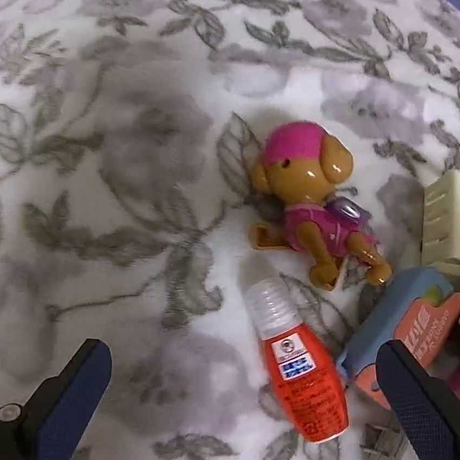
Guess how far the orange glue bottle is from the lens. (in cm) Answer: 12.8 cm.
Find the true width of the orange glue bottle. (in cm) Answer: 2.6 cm.
